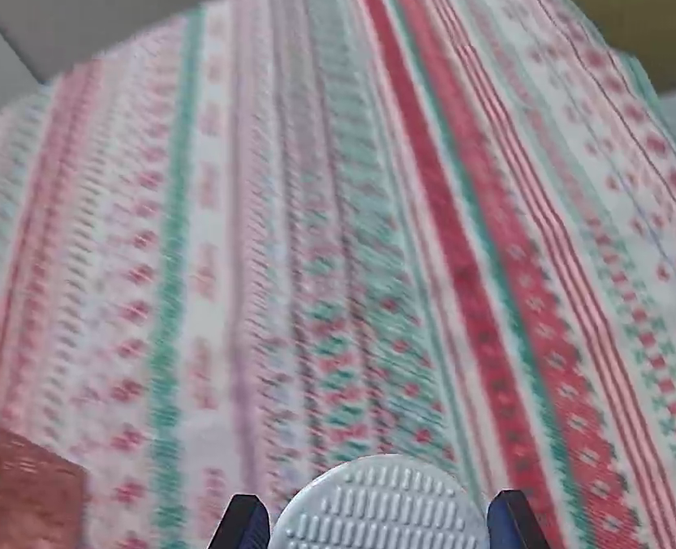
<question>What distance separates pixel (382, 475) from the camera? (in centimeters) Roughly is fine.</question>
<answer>11 cm</answer>
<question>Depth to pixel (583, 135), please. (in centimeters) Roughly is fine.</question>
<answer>31 cm</answer>
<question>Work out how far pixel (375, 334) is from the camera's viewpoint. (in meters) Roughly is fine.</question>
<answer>0.28 m</answer>
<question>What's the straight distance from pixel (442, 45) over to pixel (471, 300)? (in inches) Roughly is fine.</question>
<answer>8 in</answer>
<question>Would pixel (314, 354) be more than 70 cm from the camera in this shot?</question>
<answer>no</answer>
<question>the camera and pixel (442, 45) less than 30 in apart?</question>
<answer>yes</answer>
